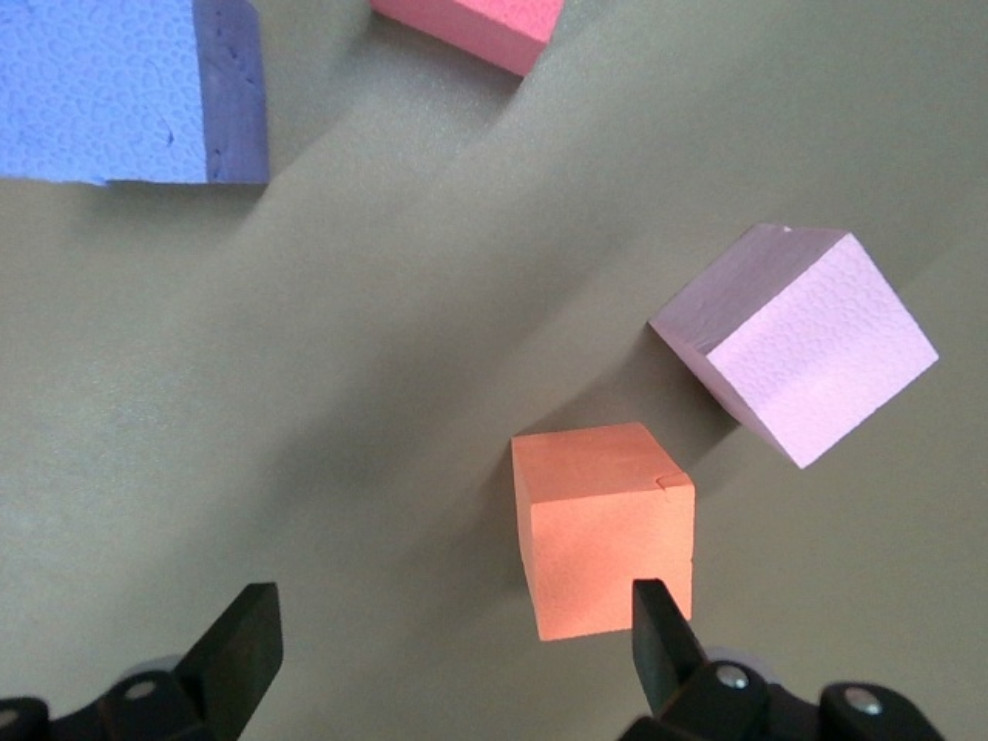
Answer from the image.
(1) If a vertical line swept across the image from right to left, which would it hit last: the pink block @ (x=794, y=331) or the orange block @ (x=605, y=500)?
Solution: the orange block
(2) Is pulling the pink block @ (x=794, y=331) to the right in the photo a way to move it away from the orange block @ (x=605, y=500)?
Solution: yes
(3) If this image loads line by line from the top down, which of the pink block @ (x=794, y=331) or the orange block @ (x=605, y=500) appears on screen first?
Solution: the pink block
